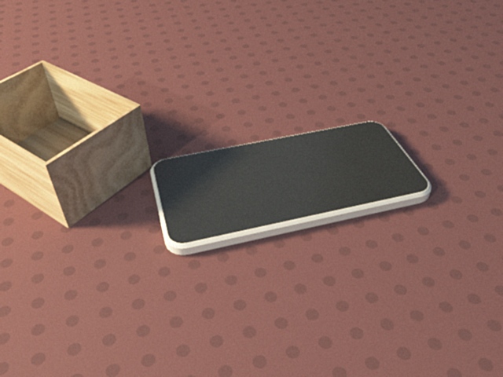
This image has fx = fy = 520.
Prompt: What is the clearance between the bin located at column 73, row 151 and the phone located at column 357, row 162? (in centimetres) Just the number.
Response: 0.6

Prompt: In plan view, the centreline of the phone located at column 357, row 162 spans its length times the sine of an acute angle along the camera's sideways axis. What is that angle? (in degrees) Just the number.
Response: 75

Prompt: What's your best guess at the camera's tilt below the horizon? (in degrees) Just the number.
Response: 43

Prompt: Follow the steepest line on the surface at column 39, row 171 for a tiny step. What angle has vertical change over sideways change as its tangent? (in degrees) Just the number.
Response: 90

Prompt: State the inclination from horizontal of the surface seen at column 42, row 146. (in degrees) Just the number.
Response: 0

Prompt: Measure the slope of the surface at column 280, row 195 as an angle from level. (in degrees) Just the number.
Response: 0

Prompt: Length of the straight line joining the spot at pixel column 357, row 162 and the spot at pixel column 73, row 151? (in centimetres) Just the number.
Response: 15.8

